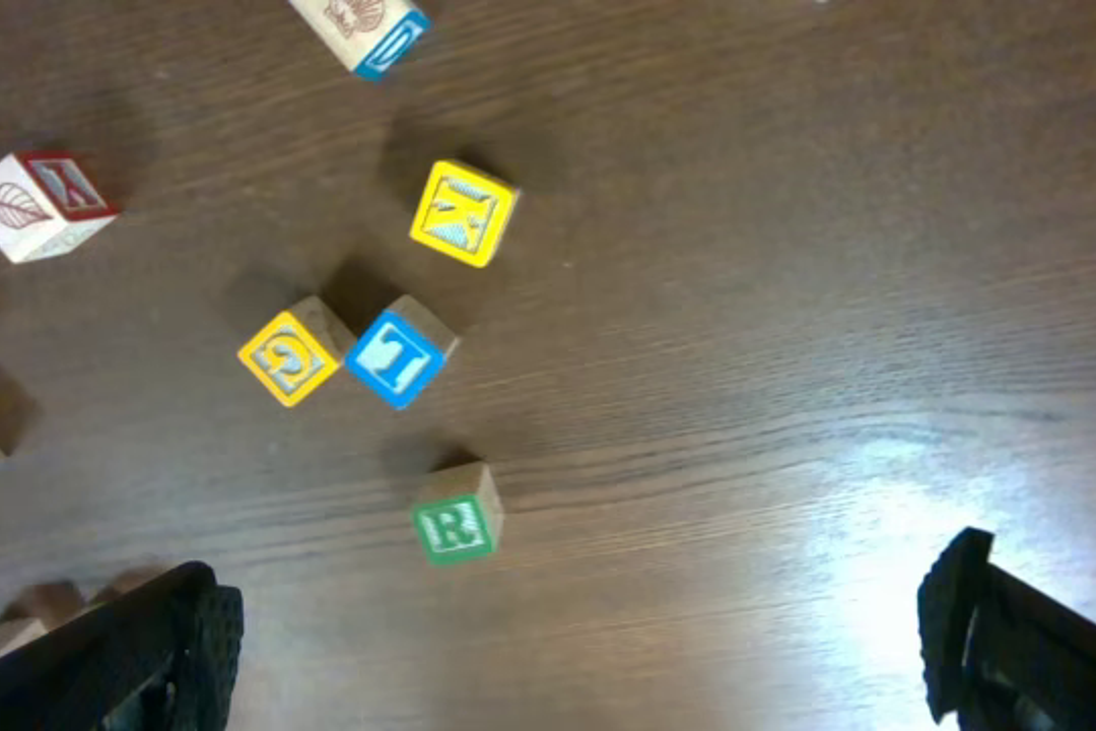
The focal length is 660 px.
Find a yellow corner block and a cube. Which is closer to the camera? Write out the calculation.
Yellow corner block: at (467, 200), depth ≈ 23.7 cm
Cube: at (459, 506), depth ≈ 27.8 cm
Depths: 23.7 < 27.8
Closer to the camera: yellow corner block
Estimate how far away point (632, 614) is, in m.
0.327
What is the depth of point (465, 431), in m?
0.299
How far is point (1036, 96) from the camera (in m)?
0.244
